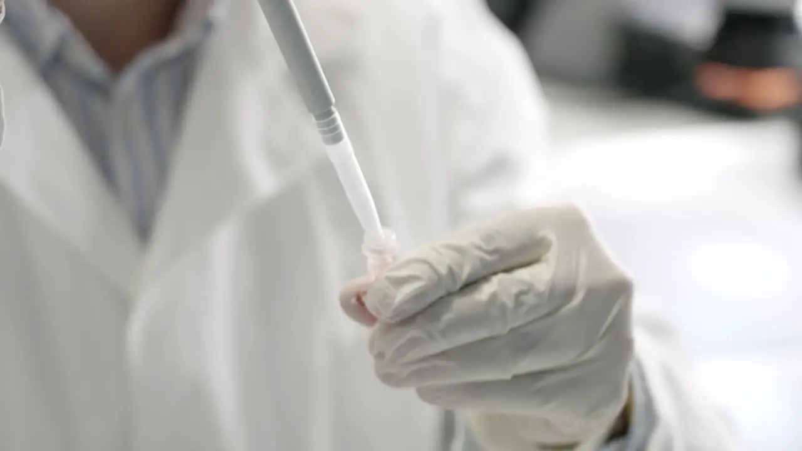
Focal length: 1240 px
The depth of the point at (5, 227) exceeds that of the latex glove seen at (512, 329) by 0.086 m.
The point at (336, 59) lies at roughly 0.617 m from the camera.
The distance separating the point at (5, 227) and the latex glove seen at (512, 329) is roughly 0.242 m.
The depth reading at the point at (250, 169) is 0.589 m.
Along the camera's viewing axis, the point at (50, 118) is 0.575 m out.
